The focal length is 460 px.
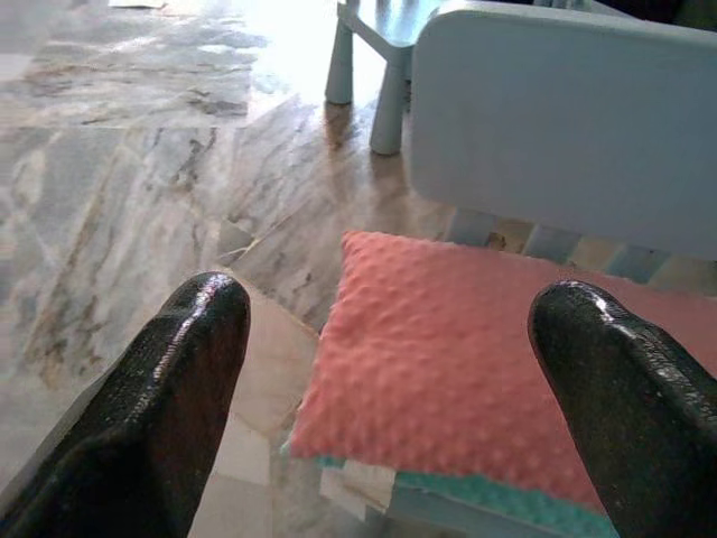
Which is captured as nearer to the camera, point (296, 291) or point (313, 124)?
point (296, 291)

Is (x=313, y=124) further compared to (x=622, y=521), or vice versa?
(x=313, y=124)

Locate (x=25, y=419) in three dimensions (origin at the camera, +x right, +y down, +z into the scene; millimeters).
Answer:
(-592, 267, 804)

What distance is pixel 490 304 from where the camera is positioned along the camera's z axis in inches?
16.39

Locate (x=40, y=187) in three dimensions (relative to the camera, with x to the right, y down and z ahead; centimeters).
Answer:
(-78.2, -19.9, 111.2)

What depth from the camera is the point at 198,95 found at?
4.421ft

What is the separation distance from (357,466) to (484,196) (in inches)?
11.23

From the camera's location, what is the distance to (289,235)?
105.5 cm

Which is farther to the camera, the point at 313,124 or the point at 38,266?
the point at 313,124

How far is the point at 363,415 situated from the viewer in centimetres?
38.1

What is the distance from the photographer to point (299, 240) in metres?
1.047

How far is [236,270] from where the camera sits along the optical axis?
3.258 feet

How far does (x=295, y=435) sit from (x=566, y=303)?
14.40 inches

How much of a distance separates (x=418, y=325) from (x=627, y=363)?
34.2cm

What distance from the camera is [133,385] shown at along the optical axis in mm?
63

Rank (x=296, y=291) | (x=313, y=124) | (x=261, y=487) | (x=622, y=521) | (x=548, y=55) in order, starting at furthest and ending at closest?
(x=313, y=124), (x=296, y=291), (x=261, y=487), (x=548, y=55), (x=622, y=521)

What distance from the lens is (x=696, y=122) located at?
36.2cm

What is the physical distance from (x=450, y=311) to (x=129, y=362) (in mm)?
367

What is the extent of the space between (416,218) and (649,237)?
674 mm

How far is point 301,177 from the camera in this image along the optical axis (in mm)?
1167

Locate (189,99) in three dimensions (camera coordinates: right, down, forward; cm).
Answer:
(-50.2, -50.0, 133.9)

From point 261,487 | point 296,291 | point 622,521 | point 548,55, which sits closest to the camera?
point 622,521

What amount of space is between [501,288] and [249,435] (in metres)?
0.569
